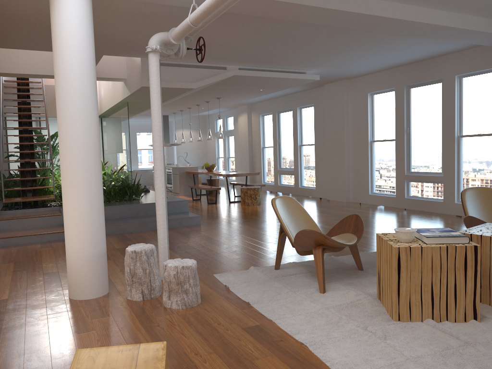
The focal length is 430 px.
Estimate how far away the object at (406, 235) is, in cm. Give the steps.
Opposite edges: (394, 230), (416, 230)
Physical size: about 15.5 cm
Apparent size = 416 - 394 = 22 px
Distance from the camera = focal length * physical size / apparent size = 430 * 15.5 / 22 = 303.0 cm
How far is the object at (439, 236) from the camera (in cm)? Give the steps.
Opposite edges: (415, 236), (467, 236)
Physical size: about 36.1 cm
Apparent size = 467 - 415 = 52 px
Distance from the camera = focal length * physical size / apparent size = 430 * 36.1 / 52 = 298.5 cm
